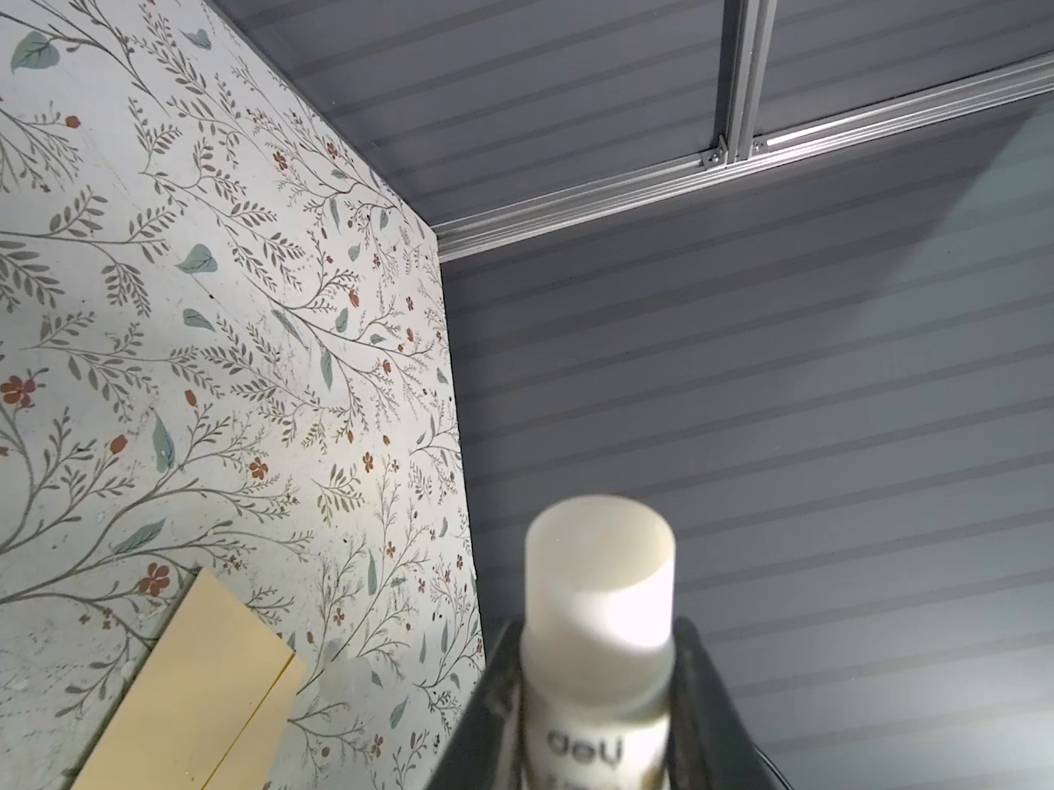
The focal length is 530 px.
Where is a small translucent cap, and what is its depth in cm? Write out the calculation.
Position in the image: (597, 629)
Opposite edges: (526, 598), (671, 600)
Apparent span = √((671 - 526)² + (600 - 598)²) = 145 px
Actual span ≈ 2.2 cm
Distance from the camera = focal length × actual span / apparent span = 530 × 2.2 / 145 = 8.0 cm
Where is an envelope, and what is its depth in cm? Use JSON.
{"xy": [182, 758], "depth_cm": 26.3}
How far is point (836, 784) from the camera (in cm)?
56.6
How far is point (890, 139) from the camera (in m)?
0.734
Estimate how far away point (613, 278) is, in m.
0.755
